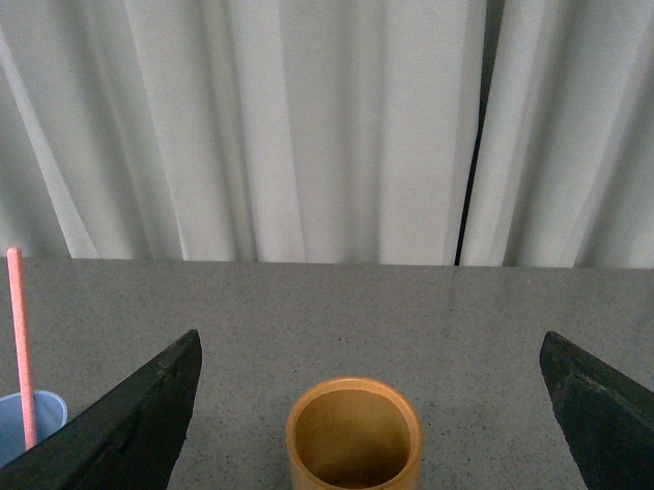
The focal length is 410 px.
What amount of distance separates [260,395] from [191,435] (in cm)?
7.7

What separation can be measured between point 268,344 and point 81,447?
0.450 metres

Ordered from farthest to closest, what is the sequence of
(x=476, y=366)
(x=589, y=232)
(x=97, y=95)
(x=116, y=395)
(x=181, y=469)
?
(x=589, y=232), (x=97, y=95), (x=476, y=366), (x=181, y=469), (x=116, y=395)

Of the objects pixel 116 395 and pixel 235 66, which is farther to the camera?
pixel 235 66

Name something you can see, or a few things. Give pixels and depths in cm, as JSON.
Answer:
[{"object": "bamboo holder", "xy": [354, 436], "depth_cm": 30.0}, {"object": "cup", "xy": [20, 425], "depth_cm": 30.9}, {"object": "stick", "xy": [20, 343], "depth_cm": 29.2}]

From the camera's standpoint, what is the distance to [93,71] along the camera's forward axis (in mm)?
552

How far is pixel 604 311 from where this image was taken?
0.549 m

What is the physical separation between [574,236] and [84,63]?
2.383 feet

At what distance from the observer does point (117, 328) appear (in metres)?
0.538

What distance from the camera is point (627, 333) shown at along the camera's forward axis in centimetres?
50.8

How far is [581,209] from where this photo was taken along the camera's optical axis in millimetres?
585

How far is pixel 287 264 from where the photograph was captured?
0.674 m

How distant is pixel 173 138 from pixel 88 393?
0.332m

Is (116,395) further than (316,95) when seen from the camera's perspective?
No

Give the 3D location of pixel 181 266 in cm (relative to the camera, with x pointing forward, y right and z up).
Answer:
(67.4, -23.7, -3.6)

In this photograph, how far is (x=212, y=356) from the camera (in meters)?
0.487

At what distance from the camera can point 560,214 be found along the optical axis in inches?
23.68

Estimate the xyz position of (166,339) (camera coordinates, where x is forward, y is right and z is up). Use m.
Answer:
(0.516, -0.202, -0.119)
